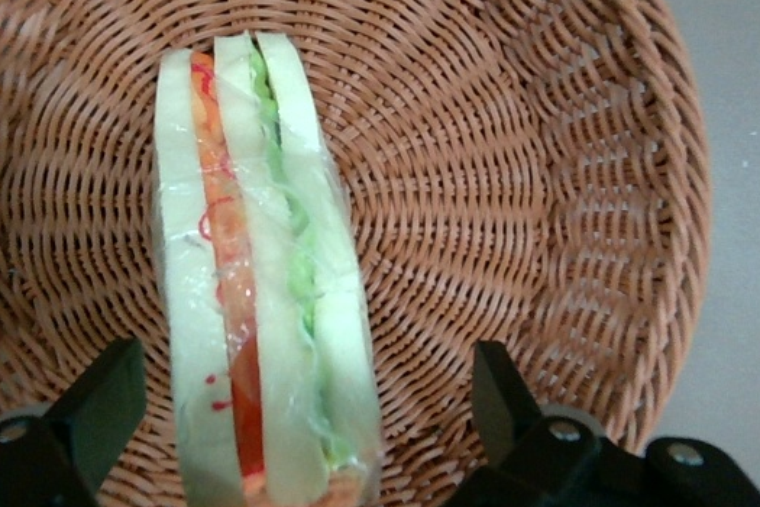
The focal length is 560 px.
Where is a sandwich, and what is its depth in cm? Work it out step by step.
Location: (258, 270)
Opposite edges: (162, 289), (357, 267)
Apparent size = √((357 − 162)² + (289 − 267)²) = 196 px
Physical size ≈ 4.9 cm
Depth = focal length × physical size ÷ apparent size = 560 × 4.9 ÷ 196 = 14.0 cm
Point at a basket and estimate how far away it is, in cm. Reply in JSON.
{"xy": [487, 38], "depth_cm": 22.5}
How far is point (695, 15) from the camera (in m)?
0.247
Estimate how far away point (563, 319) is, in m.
0.220
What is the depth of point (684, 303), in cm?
19.0
